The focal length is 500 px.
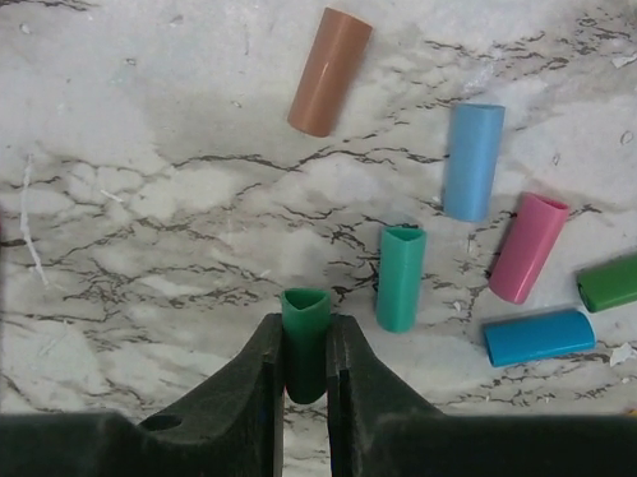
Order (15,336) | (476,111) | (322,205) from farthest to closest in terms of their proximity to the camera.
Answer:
(15,336) > (322,205) > (476,111)

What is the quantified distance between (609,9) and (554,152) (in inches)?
1.43

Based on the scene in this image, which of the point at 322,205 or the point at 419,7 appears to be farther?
the point at 322,205

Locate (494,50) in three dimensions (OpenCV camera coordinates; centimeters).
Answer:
(4.6, -4.9, 13.0)

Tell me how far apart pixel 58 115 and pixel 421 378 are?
0.138 metres

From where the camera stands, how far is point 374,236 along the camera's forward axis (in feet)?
0.494

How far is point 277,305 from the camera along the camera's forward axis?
16.2 cm

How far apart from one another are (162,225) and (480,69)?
0.102 metres

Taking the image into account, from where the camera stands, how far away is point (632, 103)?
131 mm

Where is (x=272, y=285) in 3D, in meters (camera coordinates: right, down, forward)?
(-0.014, 0.015, 0.160)

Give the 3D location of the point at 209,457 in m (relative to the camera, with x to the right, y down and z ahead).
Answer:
(-0.010, 0.020, 0.046)

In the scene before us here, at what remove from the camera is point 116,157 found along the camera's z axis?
0.494 feet

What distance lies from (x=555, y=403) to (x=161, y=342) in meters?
0.135

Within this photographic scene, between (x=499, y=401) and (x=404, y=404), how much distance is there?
0.336 feet

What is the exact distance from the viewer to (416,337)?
16.1cm

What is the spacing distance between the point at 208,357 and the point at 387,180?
8.6 cm

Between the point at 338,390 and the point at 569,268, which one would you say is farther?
the point at 569,268

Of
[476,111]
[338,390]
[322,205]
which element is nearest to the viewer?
[338,390]

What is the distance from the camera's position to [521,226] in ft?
0.460

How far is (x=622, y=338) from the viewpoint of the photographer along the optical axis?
0.504 feet

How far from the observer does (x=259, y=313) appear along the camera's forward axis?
6.44 inches

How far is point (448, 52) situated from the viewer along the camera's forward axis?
0.132 meters

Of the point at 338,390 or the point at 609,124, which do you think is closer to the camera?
the point at 338,390
